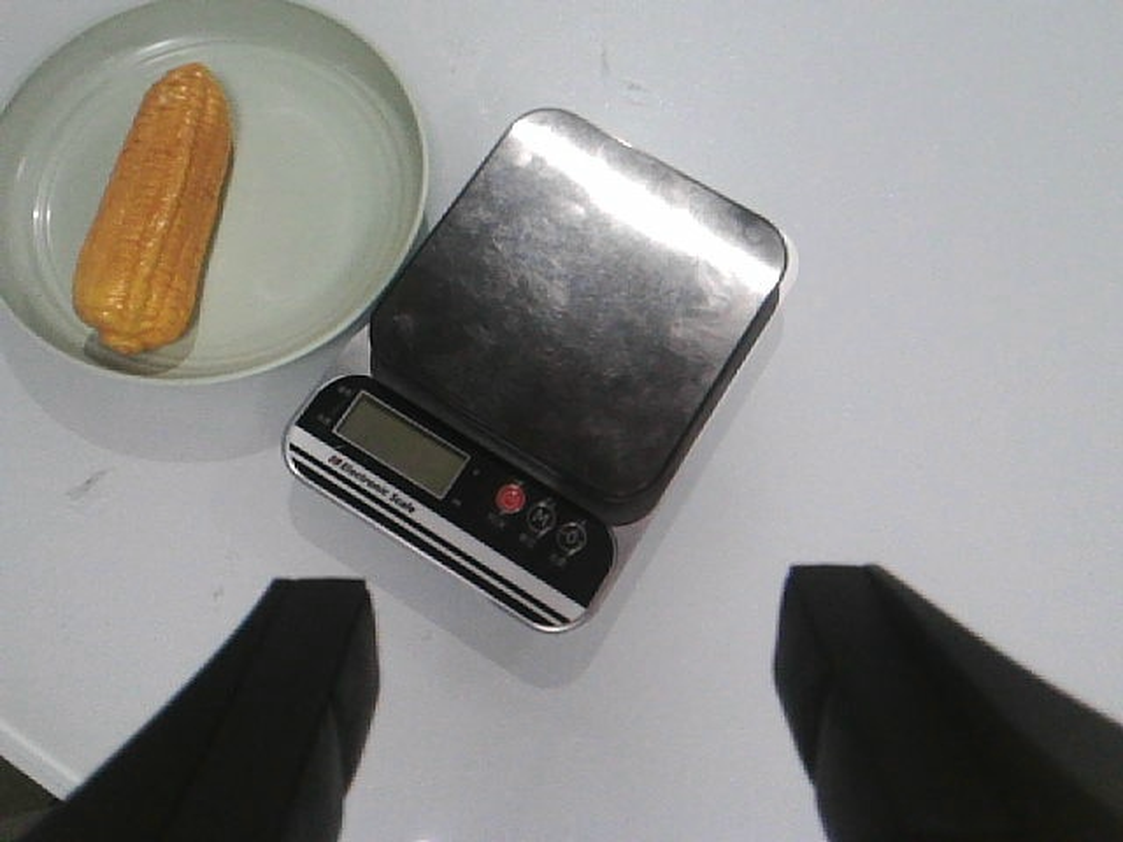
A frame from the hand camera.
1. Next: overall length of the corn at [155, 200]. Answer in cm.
It comes to about 13.3 cm.
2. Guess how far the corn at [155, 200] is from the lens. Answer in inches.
Approximately 14.1 in.
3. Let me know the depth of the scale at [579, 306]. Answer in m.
Looks like 0.355 m.
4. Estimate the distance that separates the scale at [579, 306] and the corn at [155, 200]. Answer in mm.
roughly 180 mm
